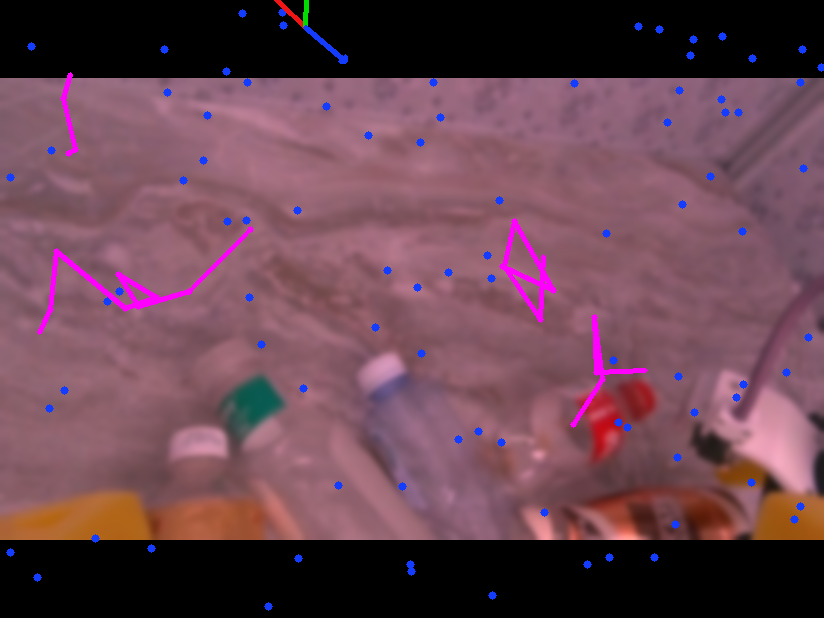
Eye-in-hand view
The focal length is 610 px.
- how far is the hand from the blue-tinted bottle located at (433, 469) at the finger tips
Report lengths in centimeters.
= 31.6
